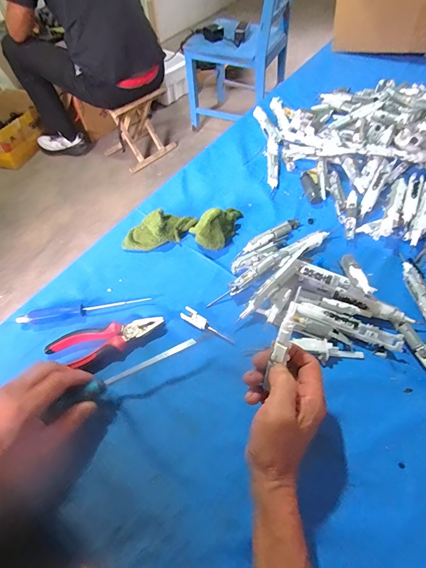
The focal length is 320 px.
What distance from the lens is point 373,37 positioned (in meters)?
0.862

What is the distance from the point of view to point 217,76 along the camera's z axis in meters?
1.866

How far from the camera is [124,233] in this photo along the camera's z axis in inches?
21.65

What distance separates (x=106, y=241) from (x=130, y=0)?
123.4cm

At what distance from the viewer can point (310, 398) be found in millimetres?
315

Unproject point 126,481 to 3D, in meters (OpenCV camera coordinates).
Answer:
(-0.094, 0.214, 0.344)

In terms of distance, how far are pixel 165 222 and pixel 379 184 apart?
0.379m

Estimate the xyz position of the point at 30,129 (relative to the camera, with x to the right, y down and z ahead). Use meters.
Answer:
(-0.975, -0.828, 1.703)

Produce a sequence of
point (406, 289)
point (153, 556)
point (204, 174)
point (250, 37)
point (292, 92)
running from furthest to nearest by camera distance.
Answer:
1. point (250, 37)
2. point (292, 92)
3. point (204, 174)
4. point (406, 289)
5. point (153, 556)

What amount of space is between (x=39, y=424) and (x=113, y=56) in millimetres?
1466

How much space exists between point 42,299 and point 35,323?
0.044 meters

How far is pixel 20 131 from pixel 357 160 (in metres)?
1.755

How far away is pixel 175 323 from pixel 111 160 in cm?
151.6

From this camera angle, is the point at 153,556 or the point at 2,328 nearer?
the point at 153,556

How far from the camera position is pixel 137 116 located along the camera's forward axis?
1592 mm

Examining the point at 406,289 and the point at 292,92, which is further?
the point at 292,92

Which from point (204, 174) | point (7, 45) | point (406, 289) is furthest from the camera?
point (7, 45)

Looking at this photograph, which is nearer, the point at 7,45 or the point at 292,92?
the point at 292,92

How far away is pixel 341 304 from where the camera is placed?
0.441 metres

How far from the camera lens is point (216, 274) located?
50.4cm

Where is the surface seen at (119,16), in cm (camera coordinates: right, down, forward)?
(-36.7, -104.6, 124.6)

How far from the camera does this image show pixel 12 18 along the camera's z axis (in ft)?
4.155

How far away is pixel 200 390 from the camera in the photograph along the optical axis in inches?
15.80
